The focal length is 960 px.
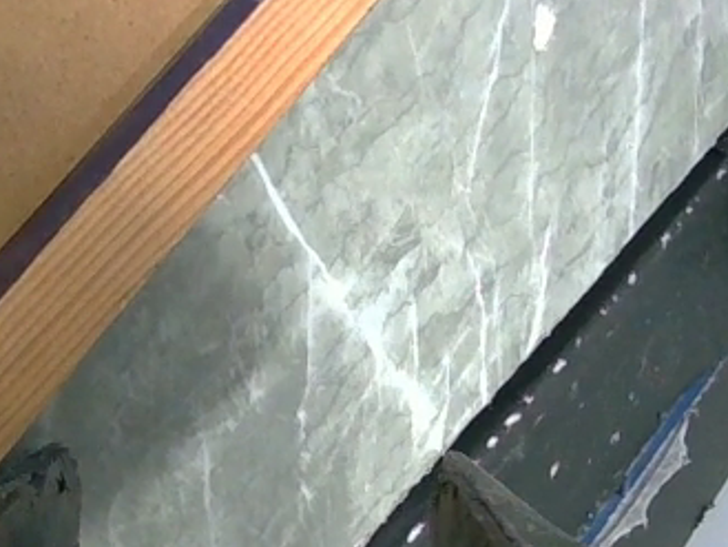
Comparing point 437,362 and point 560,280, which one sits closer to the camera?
point 437,362

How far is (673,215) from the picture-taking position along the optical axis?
0.980 feet

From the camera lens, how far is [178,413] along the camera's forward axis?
0.163 meters

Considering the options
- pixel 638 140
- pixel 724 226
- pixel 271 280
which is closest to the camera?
pixel 271 280

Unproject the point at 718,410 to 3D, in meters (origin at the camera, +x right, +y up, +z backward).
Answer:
(0.121, -0.048, -0.334)

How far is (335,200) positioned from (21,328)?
7.9 centimetres

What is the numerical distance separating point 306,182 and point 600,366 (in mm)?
130

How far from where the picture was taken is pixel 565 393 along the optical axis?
262 millimetres

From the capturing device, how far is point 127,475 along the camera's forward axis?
0.157 meters

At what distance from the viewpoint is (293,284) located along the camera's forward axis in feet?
0.591

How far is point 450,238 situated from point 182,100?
0.310 feet

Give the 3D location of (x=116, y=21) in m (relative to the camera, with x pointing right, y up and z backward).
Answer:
(-0.033, 0.034, -0.129)

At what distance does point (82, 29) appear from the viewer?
0.411ft

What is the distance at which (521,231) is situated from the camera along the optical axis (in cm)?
23.5

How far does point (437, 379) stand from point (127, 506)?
0.084m

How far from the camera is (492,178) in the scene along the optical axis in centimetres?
22.3

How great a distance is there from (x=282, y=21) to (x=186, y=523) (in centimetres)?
8.8

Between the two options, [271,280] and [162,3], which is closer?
[162,3]

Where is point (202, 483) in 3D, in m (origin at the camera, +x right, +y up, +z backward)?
(-0.030, -0.038, -0.170)

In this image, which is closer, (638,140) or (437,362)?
(437,362)

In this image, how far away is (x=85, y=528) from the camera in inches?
5.99

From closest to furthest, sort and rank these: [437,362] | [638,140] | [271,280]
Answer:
1. [271,280]
2. [437,362]
3. [638,140]

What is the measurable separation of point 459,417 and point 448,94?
0.075 m
